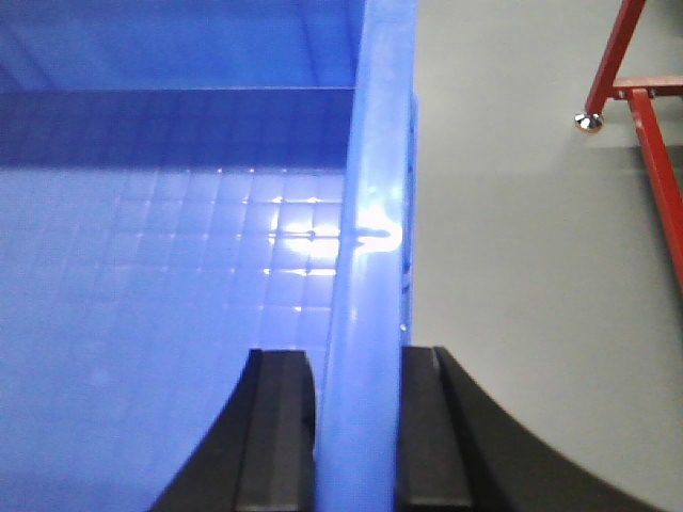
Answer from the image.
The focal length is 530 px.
With the spot at (408, 193) as zero, what's the depth of the spot at (296, 95)?
(a) 3.6 inches
(b) 7.5 inches
(c) 15.9 inches
(d) 33.5 inches
Answer: (b) 7.5 inches
Which is closest to the camera between the spot at (407, 85) and the spot at (297, 280)?
(a) the spot at (407, 85)
(b) the spot at (297, 280)
Answer: (a) the spot at (407, 85)
whats closer to the camera the spot at (46, 25) or the spot at (78, 493)
(a) the spot at (78, 493)
(b) the spot at (46, 25)
Answer: (a) the spot at (78, 493)
